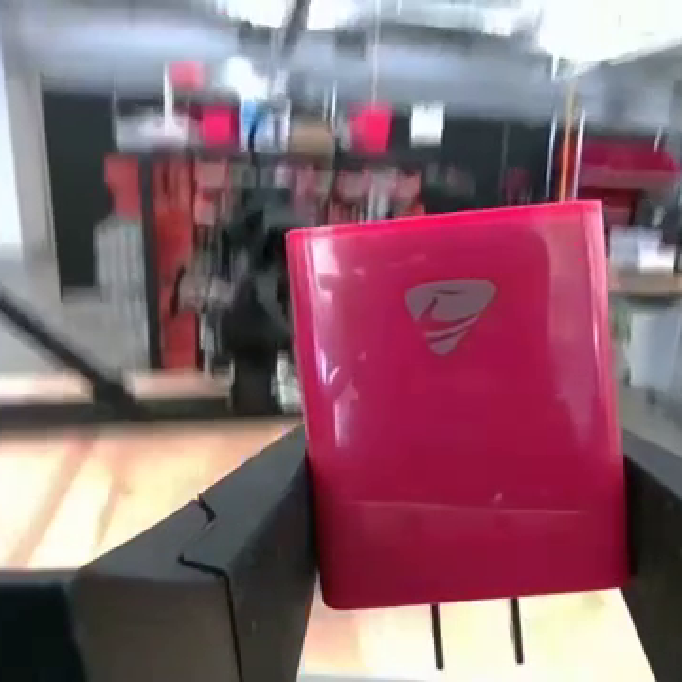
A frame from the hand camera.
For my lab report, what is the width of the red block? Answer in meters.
0.044 m

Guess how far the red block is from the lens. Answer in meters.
0.084 m

